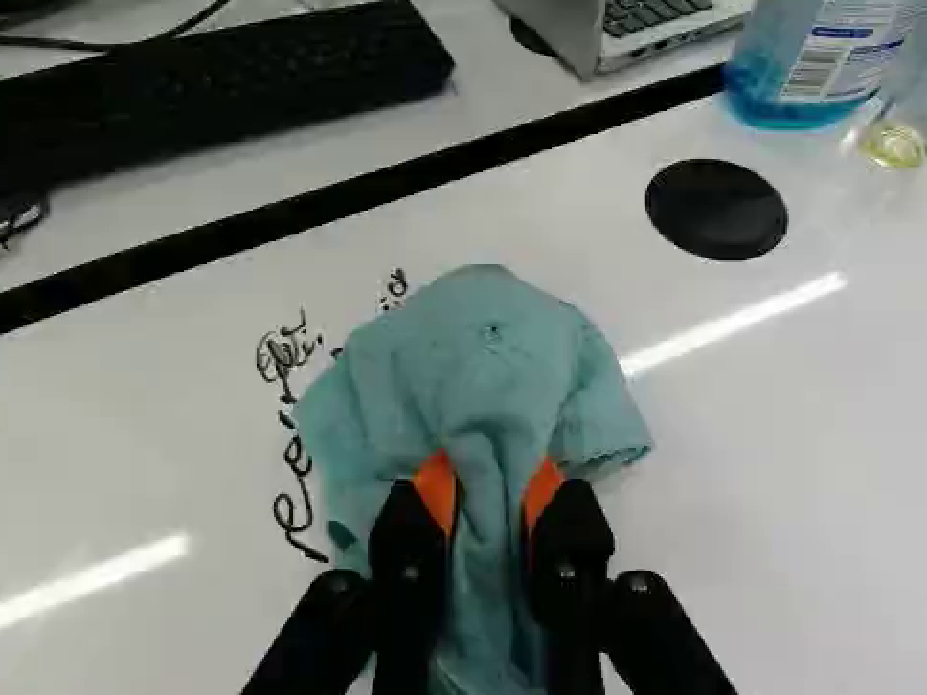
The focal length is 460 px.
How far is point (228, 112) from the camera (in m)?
0.302
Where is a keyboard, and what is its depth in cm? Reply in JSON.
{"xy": [133, 104], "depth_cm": 29.9}
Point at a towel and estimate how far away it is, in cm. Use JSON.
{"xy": [393, 401], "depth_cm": 16.1}
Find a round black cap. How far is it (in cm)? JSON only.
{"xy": [717, 209], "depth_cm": 29.6}
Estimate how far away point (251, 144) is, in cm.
32.1
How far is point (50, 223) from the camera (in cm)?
29.0
